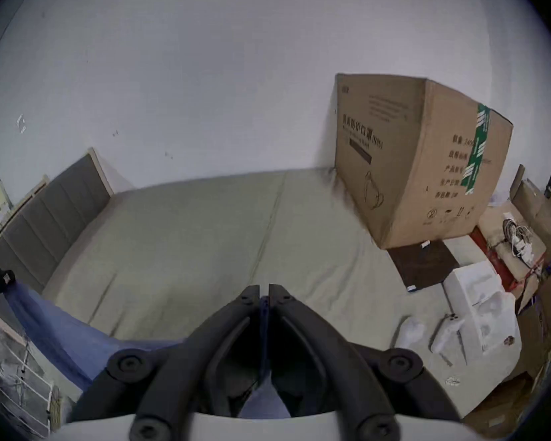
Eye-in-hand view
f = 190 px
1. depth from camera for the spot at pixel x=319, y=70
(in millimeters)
The depth is 674 millimeters.
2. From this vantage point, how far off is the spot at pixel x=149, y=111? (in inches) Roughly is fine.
About 29 inches from the camera.
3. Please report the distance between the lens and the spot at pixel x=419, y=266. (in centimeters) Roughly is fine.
I'd say 47 centimeters.
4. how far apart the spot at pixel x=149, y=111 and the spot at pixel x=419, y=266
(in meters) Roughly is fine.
Somewhere around 1.34 meters.
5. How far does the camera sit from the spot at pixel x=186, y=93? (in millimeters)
701 millimeters.
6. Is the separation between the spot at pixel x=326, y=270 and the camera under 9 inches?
No
